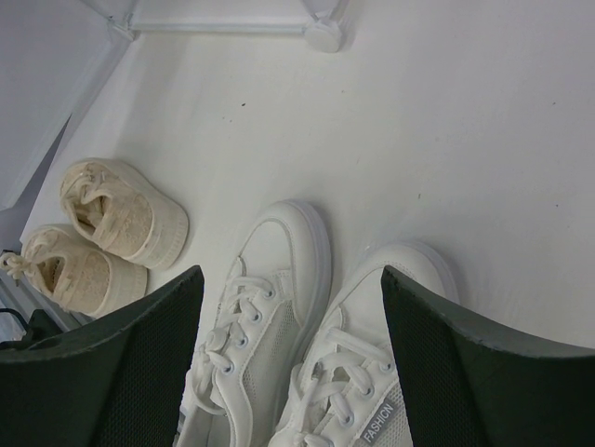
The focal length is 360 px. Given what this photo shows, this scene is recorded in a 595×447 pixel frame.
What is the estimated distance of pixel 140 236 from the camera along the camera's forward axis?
0.376 meters

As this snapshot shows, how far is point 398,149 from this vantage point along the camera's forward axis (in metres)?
0.301

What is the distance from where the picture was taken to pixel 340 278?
0.987 ft

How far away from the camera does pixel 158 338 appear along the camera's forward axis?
0.332 feet

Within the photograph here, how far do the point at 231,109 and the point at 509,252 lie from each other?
1.062 feet

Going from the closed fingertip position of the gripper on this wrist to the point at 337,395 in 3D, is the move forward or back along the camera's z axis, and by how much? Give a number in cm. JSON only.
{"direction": "forward", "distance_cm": 6.7}

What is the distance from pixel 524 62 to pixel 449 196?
11.1cm

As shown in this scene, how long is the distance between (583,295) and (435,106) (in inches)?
6.63

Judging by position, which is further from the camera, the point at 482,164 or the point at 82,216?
the point at 82,216

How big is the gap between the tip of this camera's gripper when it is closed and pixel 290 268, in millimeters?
126

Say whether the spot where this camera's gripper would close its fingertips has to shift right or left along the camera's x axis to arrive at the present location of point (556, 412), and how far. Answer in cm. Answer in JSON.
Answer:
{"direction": "right", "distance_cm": 4.1}

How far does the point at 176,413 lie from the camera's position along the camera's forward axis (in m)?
0.115

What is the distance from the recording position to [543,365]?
0.052 m

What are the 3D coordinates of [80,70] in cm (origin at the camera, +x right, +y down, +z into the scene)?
(-34.4, -24.6, 57.4)

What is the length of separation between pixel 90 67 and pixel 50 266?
348 mm

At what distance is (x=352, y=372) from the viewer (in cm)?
21.8

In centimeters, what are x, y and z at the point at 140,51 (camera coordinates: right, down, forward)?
(-24.6, -27.3, 57.0)

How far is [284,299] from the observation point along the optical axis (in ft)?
0.875

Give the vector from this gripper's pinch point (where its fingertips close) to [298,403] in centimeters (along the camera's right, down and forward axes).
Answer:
(0.4, 8.9, 7.2)

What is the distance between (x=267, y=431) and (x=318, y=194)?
0.195m

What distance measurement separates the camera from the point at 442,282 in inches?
9.22

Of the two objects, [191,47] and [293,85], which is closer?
[293,85]

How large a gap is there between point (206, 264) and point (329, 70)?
0.772ft

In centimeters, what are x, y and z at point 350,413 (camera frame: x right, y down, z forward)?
(3.2, 11.1, 21.2)

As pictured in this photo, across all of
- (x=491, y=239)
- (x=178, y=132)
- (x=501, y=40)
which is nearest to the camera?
(x=491, y=239)

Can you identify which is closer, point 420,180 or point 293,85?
point 420,180

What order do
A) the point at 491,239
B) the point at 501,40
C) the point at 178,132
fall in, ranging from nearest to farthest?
the point at 491,239 < the point at 501,40 < the point at 178,132
